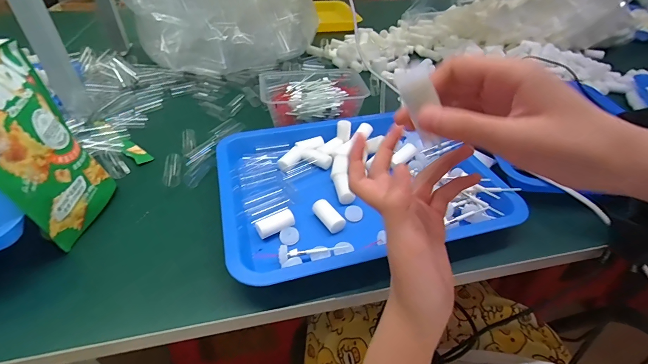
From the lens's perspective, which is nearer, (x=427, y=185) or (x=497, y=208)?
(x=427, y=185)

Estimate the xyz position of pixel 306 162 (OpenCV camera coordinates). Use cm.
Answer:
(-2.3, -2.7, 45.7)

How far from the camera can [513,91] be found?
19.2cm

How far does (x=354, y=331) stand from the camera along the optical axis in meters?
0.52

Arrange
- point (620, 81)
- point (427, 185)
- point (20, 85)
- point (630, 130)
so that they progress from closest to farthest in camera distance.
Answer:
point (630, 130) < point (427, 185) < point (20, 85) < point (620, 81)

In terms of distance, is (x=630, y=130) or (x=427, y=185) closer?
(x=630, y=130)

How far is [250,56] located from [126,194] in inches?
14.38

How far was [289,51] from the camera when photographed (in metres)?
0.71

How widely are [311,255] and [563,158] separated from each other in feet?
0.77

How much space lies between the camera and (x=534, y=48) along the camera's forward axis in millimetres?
744

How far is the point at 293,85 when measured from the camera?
57.9 cm

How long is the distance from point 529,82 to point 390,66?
57.3 centimetres

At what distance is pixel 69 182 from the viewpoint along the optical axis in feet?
1.16

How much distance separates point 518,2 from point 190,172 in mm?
858

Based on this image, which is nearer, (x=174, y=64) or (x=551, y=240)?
(x=551, y=240)

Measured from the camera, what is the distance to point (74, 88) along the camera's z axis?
1.814 feet

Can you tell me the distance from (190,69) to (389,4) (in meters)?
1.13

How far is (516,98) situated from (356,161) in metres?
0.11

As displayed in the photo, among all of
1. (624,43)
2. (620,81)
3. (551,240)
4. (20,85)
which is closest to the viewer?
(20,85)

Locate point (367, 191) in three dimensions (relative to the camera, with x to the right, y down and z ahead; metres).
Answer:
(0.032, 0.007, 0.249)

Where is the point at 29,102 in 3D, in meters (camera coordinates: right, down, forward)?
(-0.290, -0.079, 0.331)

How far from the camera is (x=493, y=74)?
0.643 feet

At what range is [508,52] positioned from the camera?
2.550ft
